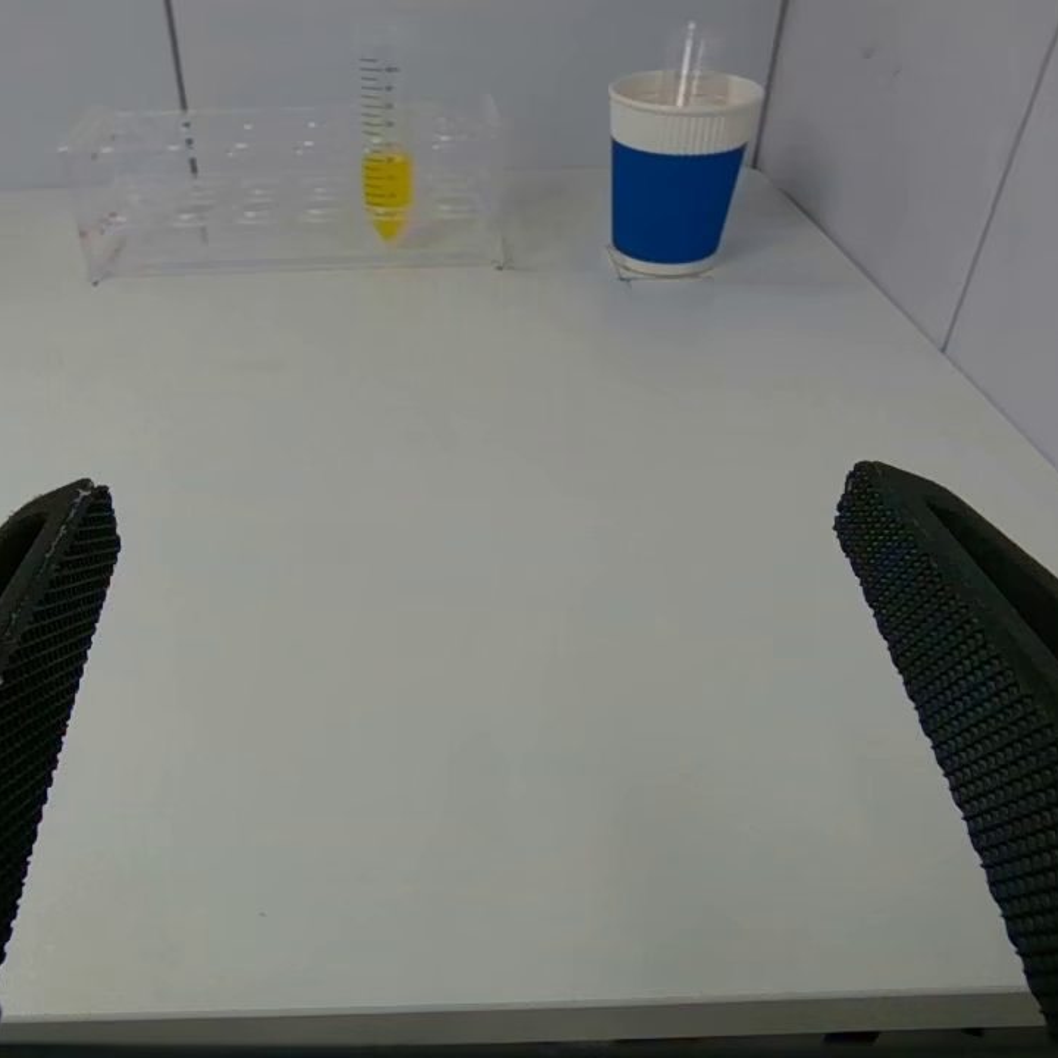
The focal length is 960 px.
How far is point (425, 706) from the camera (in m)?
0.28
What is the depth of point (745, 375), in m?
0.43
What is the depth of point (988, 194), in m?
0.41
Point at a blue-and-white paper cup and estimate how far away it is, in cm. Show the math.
Location: (681, 144)
Edges: (686, 102), (686, 274)
Size in the image = 274 - 102 = 172 px
Actual size ≈ 8.8 cm
Distance from the camera = focal length × actual size / size in the image = 960 × 8.8 / 172 = 49.1 cm
